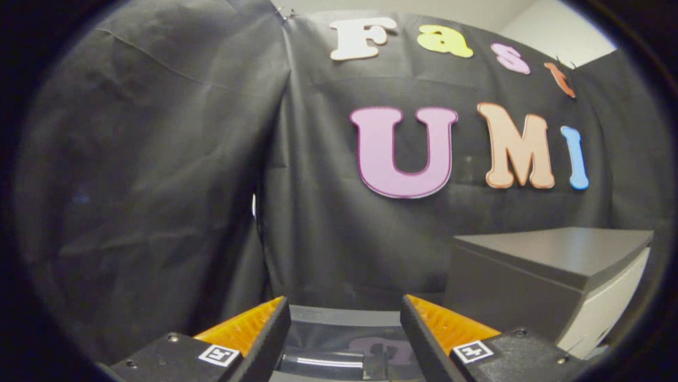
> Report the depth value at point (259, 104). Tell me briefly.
It's 0.482 m away.
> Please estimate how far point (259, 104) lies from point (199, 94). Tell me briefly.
Best guess: 0.154 m.
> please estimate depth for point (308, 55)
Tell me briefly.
It's roughly 0.494 m from the lens.
